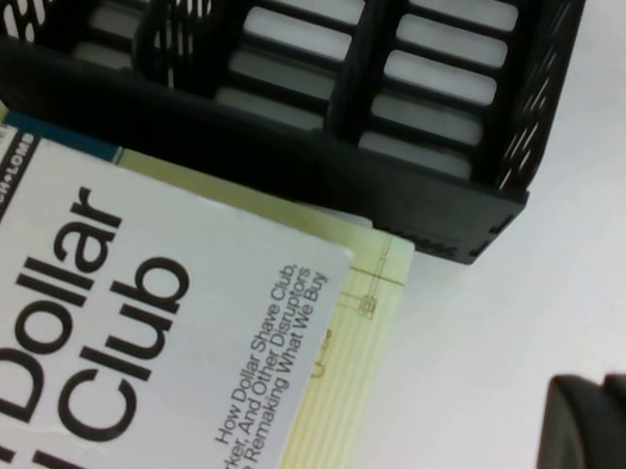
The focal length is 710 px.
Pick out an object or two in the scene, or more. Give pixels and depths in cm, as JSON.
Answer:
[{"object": "stand", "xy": [287, 160], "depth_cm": 29.9}, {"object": "pale yellow book", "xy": [348, 398], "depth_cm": 23.5}]

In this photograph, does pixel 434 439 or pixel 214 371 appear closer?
pixel 214 371

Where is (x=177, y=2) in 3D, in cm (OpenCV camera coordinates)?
(-6.0, -10.2, 31.8)

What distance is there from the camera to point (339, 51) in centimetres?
39.4

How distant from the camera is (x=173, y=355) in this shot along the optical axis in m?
0.214

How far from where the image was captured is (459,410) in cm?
34.1

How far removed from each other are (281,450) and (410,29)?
27.2 centimetres

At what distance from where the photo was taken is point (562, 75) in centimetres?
29.1

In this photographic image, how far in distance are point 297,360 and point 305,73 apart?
21.5 centimetres

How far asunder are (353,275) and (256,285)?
0.134 feet

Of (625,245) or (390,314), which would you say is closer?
(390,314)

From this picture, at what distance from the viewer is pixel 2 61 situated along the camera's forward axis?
29.4cm

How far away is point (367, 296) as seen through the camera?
24.5 centimetres

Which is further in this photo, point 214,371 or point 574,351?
point 574,351

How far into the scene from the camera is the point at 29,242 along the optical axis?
22.2 centimetres

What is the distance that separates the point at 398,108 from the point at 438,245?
8.5cm

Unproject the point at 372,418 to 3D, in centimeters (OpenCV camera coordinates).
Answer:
(2.8, 8.7, 33.8)

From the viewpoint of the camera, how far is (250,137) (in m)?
0.290
